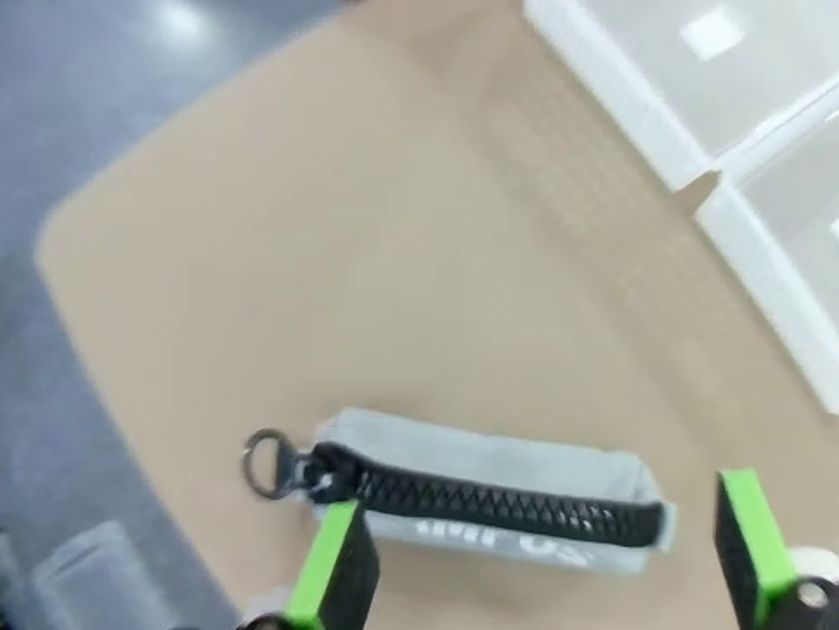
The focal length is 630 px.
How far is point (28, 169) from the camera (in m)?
1.30
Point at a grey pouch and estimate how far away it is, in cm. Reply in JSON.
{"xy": [567, 505], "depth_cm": 33.0}
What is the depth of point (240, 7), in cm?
142.2
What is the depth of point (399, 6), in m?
0.46
